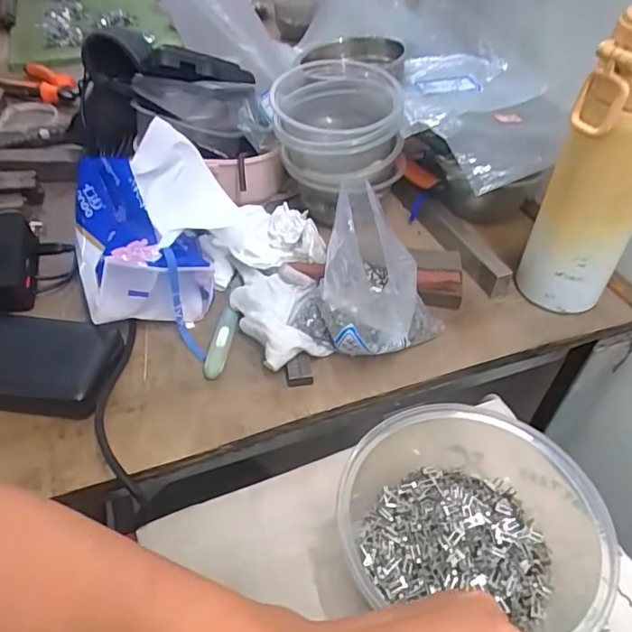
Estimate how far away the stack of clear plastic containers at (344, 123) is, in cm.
49.8
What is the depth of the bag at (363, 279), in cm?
40.4
